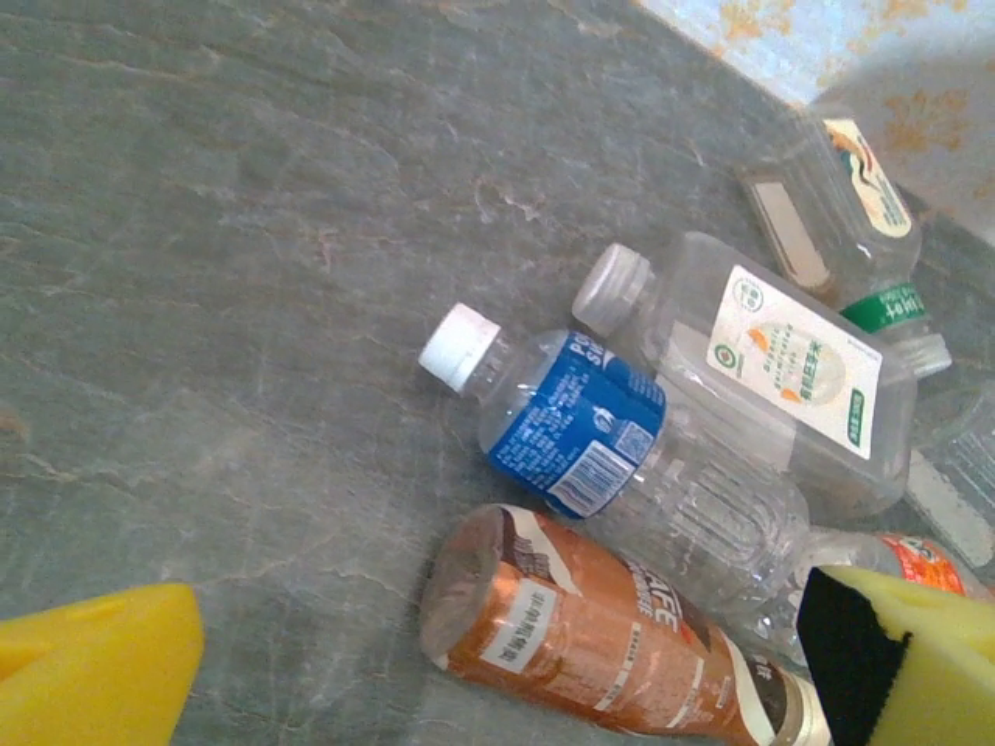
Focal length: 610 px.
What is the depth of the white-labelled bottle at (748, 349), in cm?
26.9
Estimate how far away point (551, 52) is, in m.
0.38
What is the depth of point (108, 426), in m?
0.22
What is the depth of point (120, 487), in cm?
21.8
